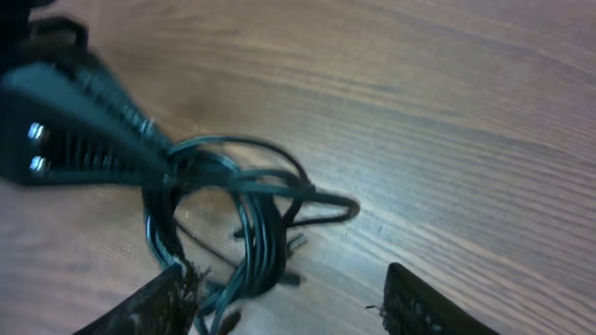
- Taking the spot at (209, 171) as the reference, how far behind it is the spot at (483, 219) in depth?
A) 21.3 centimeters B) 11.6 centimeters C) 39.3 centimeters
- B) 11.6 centimeters
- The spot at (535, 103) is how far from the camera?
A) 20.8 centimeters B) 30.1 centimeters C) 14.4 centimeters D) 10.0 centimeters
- B) 30.1 centimeters
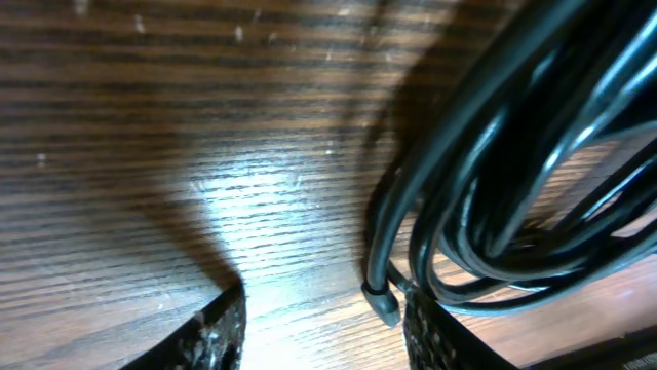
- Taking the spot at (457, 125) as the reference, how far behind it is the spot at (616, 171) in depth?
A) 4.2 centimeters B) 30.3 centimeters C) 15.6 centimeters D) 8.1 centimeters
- A) 4.2 centimeters
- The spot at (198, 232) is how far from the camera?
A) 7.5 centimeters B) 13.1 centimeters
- A) 7.5 centimeters
